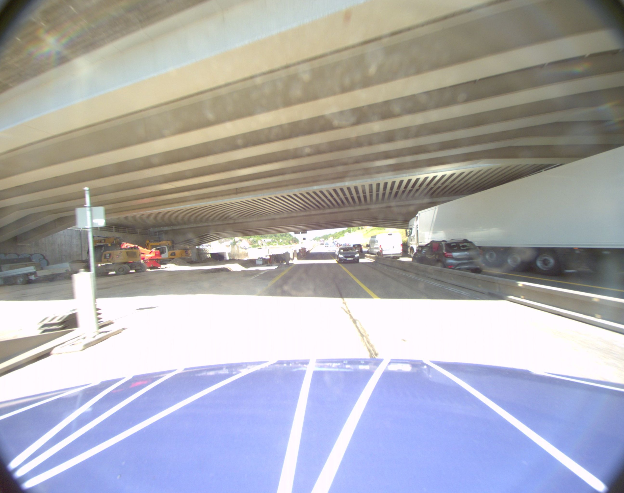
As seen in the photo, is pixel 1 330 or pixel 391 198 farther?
pixel 391 198

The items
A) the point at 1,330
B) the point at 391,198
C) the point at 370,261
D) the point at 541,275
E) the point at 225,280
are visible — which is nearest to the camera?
the point at 1,330

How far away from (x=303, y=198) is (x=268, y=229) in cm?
1956

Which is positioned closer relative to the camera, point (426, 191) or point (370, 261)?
point (370, 261)

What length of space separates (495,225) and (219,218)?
33.6 meters

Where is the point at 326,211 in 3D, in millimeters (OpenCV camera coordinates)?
(2027, -5743, 34100)

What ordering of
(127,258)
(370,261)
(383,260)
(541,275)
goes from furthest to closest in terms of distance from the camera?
1. (127,258)
2. (370,261)
3. (383,260)
4. (541,275)

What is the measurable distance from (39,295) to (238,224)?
92.7ft

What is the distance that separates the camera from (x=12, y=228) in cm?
1951

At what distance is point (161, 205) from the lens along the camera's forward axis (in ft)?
57.8

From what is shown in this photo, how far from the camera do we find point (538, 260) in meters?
8.63

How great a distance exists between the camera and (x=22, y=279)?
660 inches

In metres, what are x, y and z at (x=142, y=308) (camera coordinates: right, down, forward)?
(-5.37, 1.86, 6.89)

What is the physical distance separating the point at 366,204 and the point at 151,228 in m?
41.8

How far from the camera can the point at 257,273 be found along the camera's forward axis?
1442 cm

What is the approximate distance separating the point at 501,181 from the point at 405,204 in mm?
10833

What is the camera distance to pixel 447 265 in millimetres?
9459

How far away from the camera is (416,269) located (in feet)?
34.6

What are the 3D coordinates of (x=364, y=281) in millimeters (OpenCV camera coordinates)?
(2323, 1441, 9852)

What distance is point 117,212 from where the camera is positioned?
18965mm

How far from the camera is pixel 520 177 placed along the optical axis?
20672 millimetres

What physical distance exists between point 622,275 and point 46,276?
33.1m

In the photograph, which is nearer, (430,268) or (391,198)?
(430,268)
